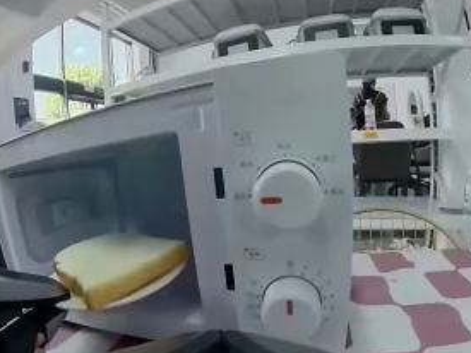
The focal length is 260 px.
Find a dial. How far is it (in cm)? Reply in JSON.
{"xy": [288, 196], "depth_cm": 13.2}
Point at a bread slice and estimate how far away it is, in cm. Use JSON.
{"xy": [101, 269], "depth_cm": 20.9}
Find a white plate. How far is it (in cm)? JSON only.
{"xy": [71, 305], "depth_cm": 18.4}
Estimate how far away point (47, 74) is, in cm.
387.4
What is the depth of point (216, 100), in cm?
14.7
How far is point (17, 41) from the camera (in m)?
2.161
